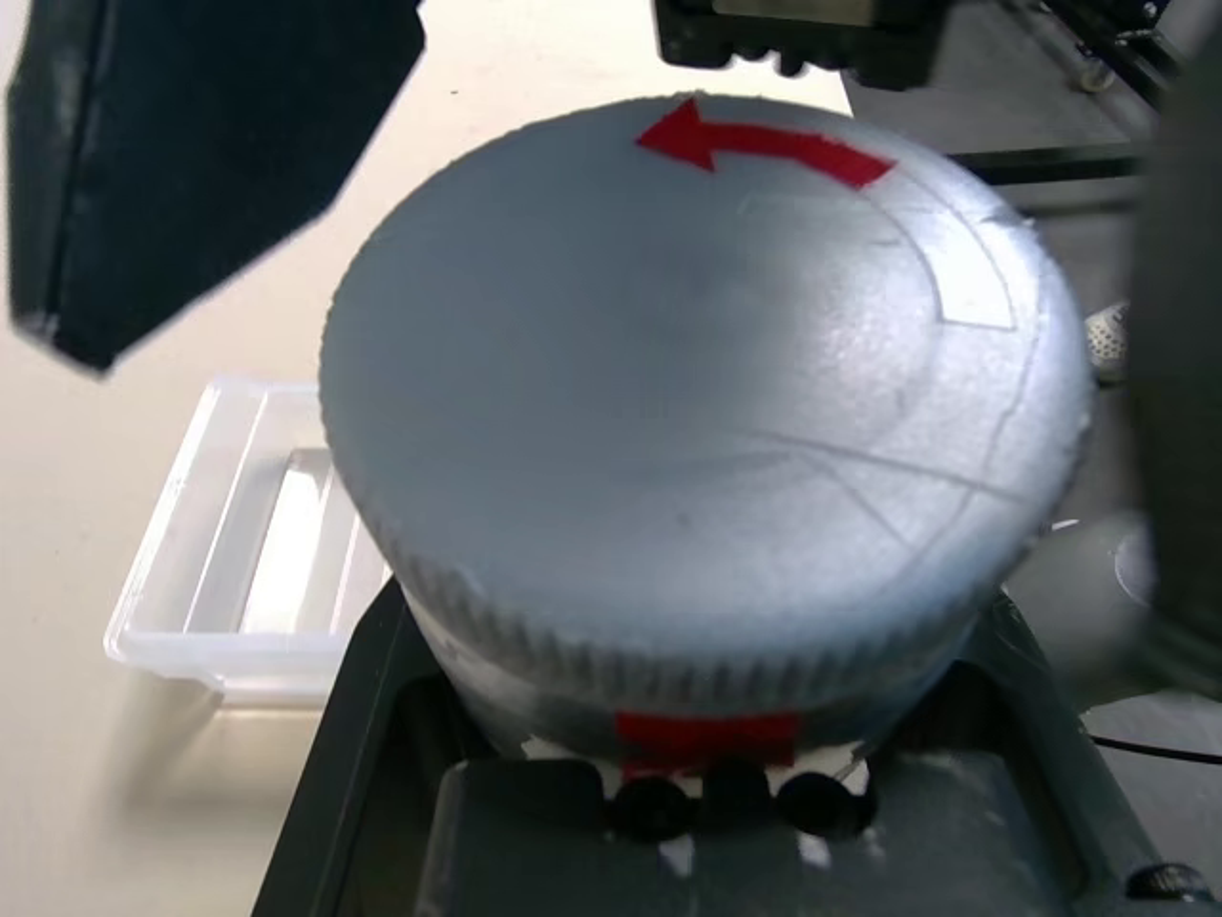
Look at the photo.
If the items were numbered upward starting from the bottom of the picture, which of the red arrow or the round grey cap at (707, 386) gets the larger number? the red arrow
A horizontal line sweeps up the photo from the bottom edge. Which of the red arrow or the round grey cap at (707, 386) does it touch first? the round grey cap
